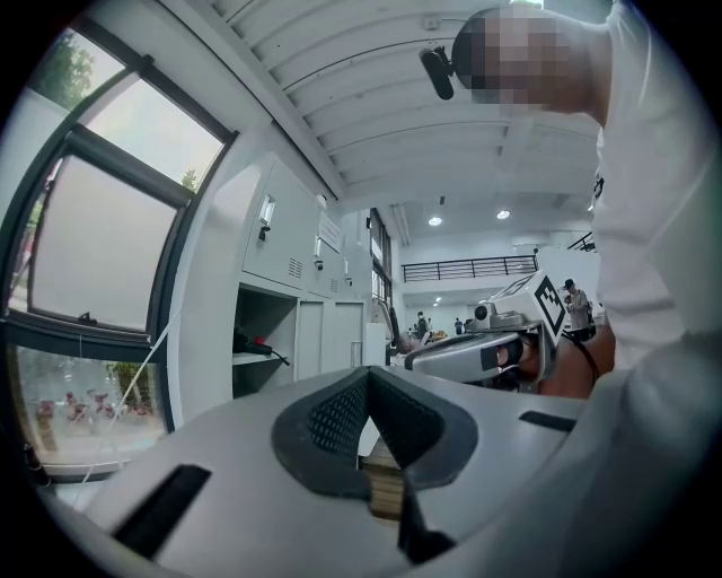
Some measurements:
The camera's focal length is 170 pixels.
Which is the far one, the point at (349, 256) or the point at (341, 324)? Answer in a sentence. Seen from the camera, of the point at (349, 256) and the point at (341, 324) the further one is the point at (349, 256).
Is distance camera to the point at (248, 175) smaller than 48 inches? Return a boolean. True
Can you tell how far the point at (517, 330) is from the camera? Answer in a sentence. The point at (517, 330) appears at a camera distance of 4.9 inches.
the point at (432, 201) further from lens than the point at (290, 271)
Return a boolean. True
How far away does the point at (431, 288) sit from the point where this was shot? Answer in a sentence. Looking through the camera, the point at (431, 288) is about 238.6 inches away.
Distance from the point at (431, 288) to the point at (290, 271)? Answer in a sentence. The segment joining the point at (290, 271) and the point at (431, 288) has a length of 242.0 inches.
